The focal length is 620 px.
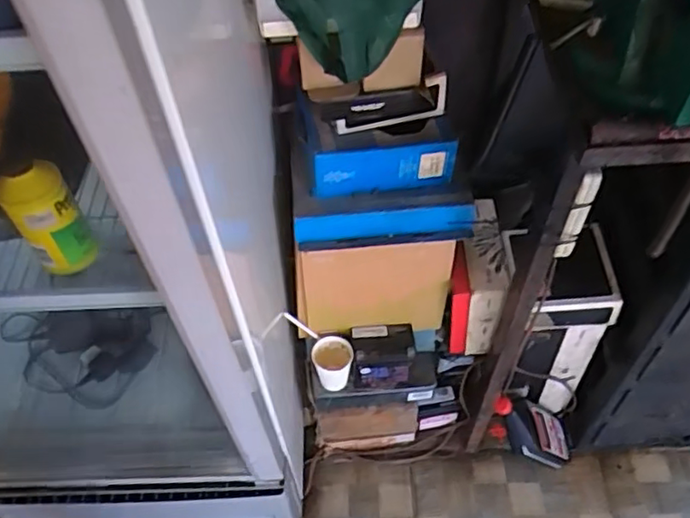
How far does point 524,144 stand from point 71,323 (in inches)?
33.40

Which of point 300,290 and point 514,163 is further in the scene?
point 514,163

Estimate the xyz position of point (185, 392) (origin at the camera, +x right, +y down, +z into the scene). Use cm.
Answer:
(-28.4, 23.7, 108.8)

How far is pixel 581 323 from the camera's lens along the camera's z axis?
1.030m

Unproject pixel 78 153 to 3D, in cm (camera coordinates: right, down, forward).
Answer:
(-31.3, -12.4, 72.4)

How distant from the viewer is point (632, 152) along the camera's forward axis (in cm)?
62.9

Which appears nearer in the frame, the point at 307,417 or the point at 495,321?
the point at 495,321

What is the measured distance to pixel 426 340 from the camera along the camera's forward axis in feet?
3.772

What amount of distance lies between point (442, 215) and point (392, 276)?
0.139 meters

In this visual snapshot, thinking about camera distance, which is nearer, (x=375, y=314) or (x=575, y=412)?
(x=375, y=314)

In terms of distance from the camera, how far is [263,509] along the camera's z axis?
1.037 metres

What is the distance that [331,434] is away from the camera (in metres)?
1.224

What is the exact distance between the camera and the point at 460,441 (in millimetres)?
1318

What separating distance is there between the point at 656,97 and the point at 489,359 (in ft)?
2.008

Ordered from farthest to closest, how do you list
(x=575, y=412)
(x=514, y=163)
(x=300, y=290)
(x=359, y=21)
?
1. (x=575, y=412)
2. (x=514, y=163)
3. (x=300, y=290)
4. (x=359, y=21)

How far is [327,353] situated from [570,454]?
56.8 centimetres

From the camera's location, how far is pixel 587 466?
127.8 cm

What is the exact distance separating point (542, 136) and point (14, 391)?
41.01 inches

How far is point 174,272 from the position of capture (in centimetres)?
55.2

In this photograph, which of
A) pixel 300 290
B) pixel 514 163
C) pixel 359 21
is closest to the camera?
pixel 359 21

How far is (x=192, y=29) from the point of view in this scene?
0.777 m

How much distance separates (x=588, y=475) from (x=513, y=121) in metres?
0.740

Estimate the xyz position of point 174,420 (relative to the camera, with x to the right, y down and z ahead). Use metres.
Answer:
(-0.300, 0.284, 1.074)
